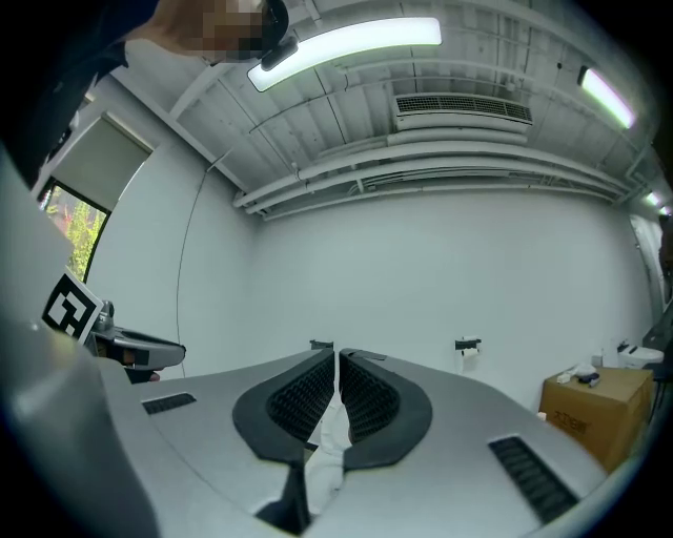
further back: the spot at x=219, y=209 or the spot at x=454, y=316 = The spot at x=219, y=209
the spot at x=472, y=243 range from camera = 1.10m
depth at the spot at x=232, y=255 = 1.60m
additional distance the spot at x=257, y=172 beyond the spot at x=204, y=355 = 0.43m
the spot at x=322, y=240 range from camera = 1.58m
